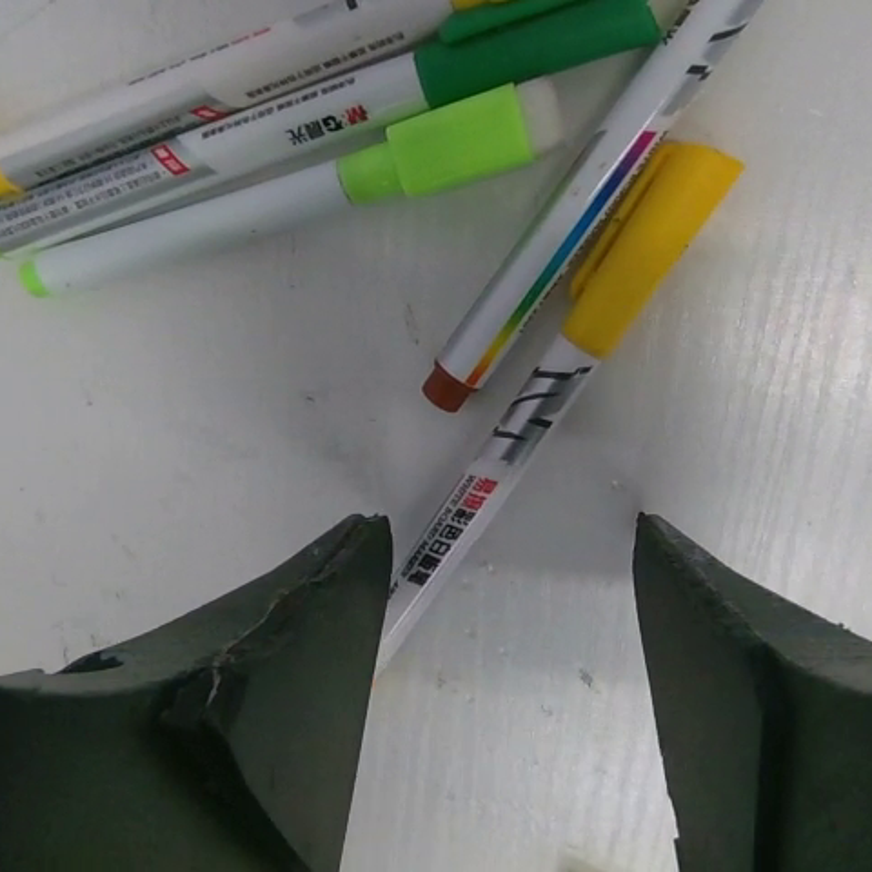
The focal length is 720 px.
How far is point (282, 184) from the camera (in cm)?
13.1
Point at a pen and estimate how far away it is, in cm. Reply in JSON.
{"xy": [707, 28], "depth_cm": 11.5}
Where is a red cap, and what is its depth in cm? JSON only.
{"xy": [444, 389], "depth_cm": 13.9}
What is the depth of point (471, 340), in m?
0.14
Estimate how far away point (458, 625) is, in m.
0.17
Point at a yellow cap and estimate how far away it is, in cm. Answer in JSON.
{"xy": [682, 186], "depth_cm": 12.4}
